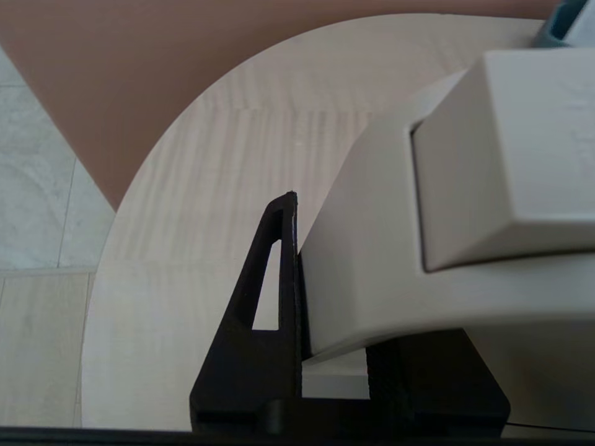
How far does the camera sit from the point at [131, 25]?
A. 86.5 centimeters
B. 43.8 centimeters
B.

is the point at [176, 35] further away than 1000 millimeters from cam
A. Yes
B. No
B.

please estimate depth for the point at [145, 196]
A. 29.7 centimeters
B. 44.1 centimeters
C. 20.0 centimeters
A.

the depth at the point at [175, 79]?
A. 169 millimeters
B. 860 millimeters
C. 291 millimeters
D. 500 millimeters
D.

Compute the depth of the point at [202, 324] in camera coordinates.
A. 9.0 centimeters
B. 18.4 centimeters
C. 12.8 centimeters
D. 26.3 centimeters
D.

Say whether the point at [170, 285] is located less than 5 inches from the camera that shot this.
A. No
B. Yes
A.

